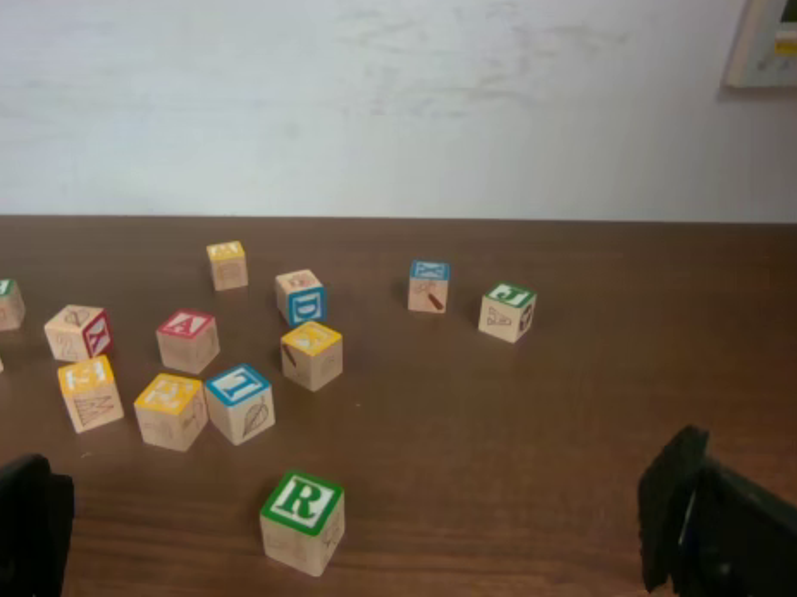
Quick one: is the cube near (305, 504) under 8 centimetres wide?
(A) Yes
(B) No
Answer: (A)
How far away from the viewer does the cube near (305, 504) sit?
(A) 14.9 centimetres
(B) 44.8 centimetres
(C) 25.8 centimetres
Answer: (C)
